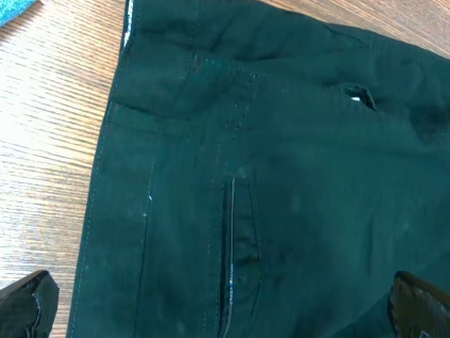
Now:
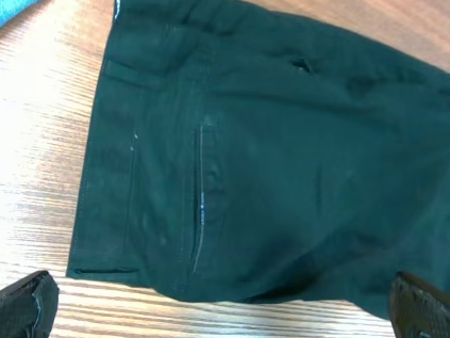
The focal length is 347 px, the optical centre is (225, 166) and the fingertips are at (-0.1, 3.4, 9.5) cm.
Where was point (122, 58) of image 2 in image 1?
[135, 99]
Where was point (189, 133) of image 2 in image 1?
[218, 189]
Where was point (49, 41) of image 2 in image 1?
[35, 69]
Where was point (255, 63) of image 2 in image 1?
[305, 97]
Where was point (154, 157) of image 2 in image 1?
[173, 222]
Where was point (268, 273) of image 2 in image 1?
out of view
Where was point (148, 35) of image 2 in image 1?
[170, 68]
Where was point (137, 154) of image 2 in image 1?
[152, 219]
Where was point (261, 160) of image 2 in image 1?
[304, 218]
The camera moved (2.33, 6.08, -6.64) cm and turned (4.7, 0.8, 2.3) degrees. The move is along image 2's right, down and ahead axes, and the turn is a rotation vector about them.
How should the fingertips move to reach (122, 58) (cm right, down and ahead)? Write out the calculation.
Match in image 1: (135, 99)
Lens distortion: small
Without the rotation = (135, 99) rotated by (-4.7, -0.8, -2.3) degrees = (129, 132)
Parallax in y = 132 − 58 = 74 px
Pixels from centre = 132 − 166 = -34 px
Depth = (focal length × move down − pixels from centre × move ahead) ÷ parallax = (347 × 6.08 − (-34) × (-6.64)) ÷ 74 = (2109.76 − 225.76) ÷ 74 = 1884 ÷ 74 = 25.5 cm
Right of the camera = (x − centre x) × depth ÷ focal length = (122 − 225) × 25.5 ÷ 347 = -7.6 cm
Down from the camera = (y − centre y) × depth ÷ focal length = (58 − 166) × 25.5 ÷ 347 = -7.9 cm
From the fingertips = (right, down, depth) − fingertips = (-7.6, -7.9, 25.5) − (-0.1, 3.4, 9.5) = (-7.5, -11.3, 16.0) cm
Between the fingers? no
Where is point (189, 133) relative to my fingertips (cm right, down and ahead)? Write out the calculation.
Match in image 1: (218, 189)
Lens distortion: small
Without the rotation = (218, 189) rotated by (-4.7, -0.8, -2.3) degrees = (215, 218)
Parallax in y = 218 − 133 = 85 px
Pixels from centre = 218 − 166 = 52 px
Depth = (focal length × move down − pixels from centre × move ahead) ÷ parallax = (347 × 6.08 − 52 × (-6.64)) ÷ 85 = (2109.76 − (-345.28)) ÷ 85 = 2455.04 ÷ 85 = 28.9 cm
Right of the camera = (x − centre x) × depth ÷ focal length = (189 − 225) × 28.9 ÷ 347 = -3.0 cm
Down from the camera = (y − centre y) × depth ÷ focal length = (133 − 166) × 28.9 ÷ 347 = -2.7 cm
From the fingertips = (right, down, depth) − fingertips = (-3.0, -2.7, 28.9) − (-0.1, 3.4, 9.5) = (-2.9, -6.1, 19.4) cm
Between the fingers? no
